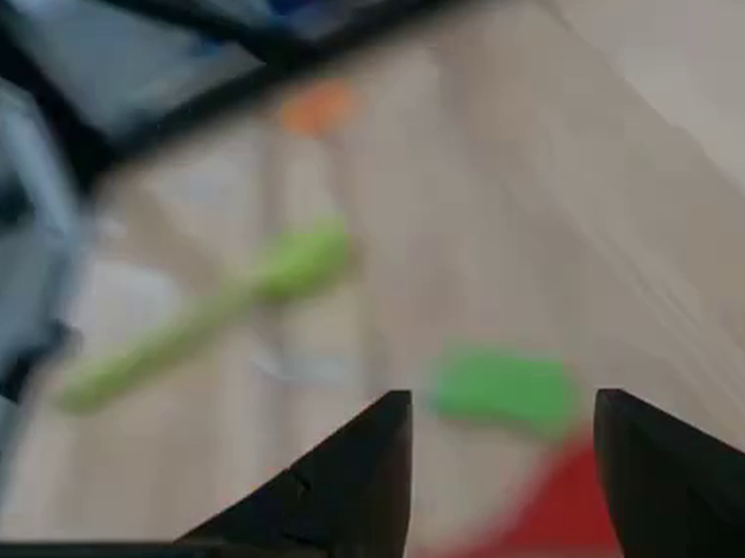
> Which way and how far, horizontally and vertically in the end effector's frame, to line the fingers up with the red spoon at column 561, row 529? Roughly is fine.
right: 3 cm and down: 9 cm
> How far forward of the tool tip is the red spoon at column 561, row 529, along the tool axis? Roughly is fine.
roughly 8 cm
